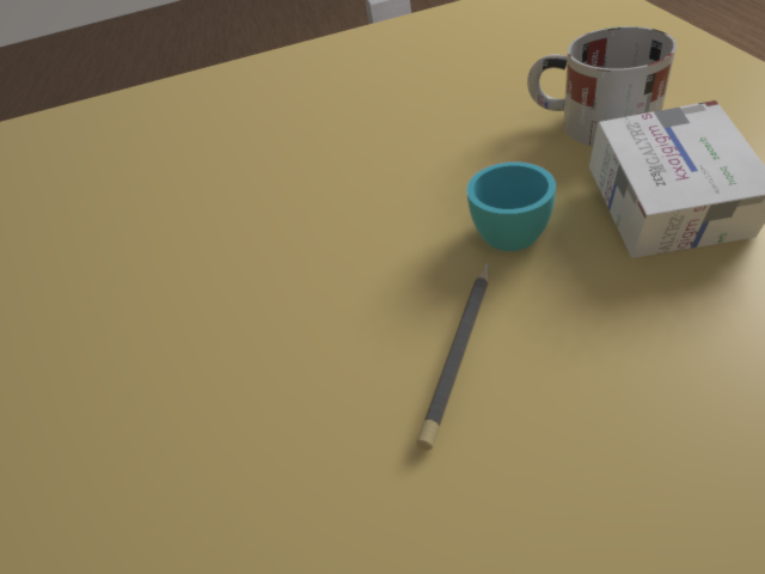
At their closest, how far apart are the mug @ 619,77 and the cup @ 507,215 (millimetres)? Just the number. 91
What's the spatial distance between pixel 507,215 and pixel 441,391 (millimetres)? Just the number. 115
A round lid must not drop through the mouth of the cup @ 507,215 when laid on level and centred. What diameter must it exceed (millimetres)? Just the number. 46
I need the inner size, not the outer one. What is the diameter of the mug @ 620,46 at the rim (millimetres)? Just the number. 70
